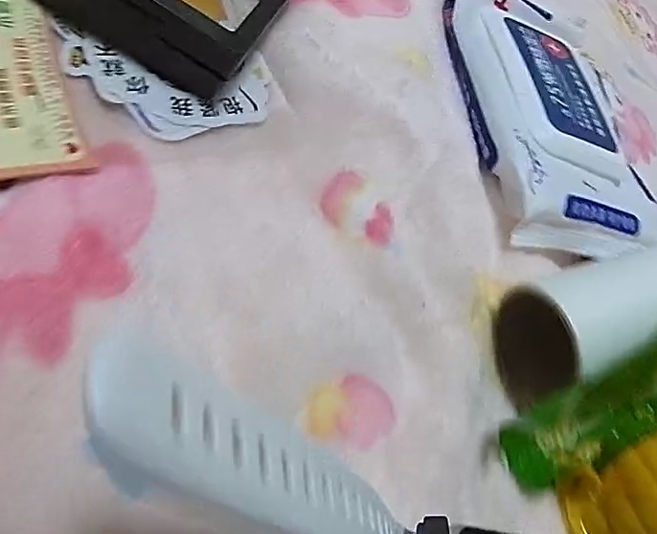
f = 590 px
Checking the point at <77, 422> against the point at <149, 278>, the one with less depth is the point at <77, 422>.
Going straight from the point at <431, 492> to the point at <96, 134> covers 120 mm.
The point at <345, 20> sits 198 mm from the camera.
